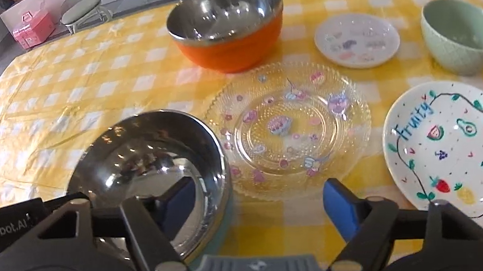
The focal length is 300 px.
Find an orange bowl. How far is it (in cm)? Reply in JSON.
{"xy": [227, 23], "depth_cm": 33.5}
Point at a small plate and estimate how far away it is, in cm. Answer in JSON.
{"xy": [356, 39], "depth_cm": 32.7}
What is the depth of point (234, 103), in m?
0.299
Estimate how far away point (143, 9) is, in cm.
145.3
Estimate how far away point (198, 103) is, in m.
0.314
